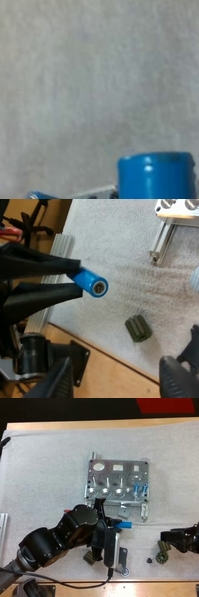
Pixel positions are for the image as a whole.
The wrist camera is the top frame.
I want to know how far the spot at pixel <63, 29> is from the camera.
0.589 metres.
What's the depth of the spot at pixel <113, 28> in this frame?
0.543 metres.
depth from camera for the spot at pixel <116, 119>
0.501 metres.
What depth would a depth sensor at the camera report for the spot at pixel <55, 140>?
0.541 metres.
